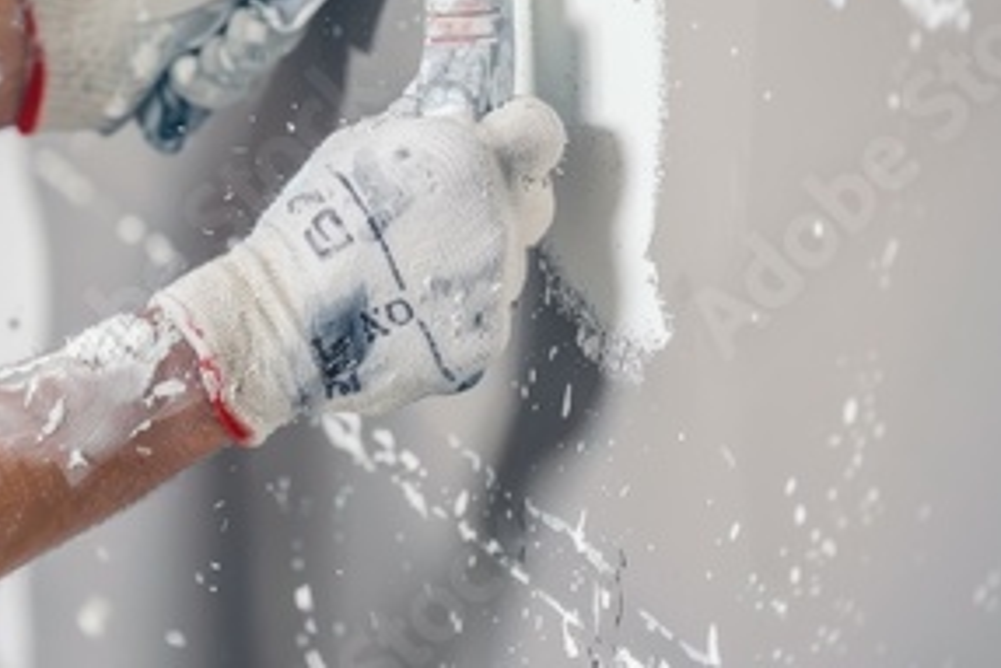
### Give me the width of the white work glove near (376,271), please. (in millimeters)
102mm wide.

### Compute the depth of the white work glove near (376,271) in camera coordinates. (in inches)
It's 48.5in away.

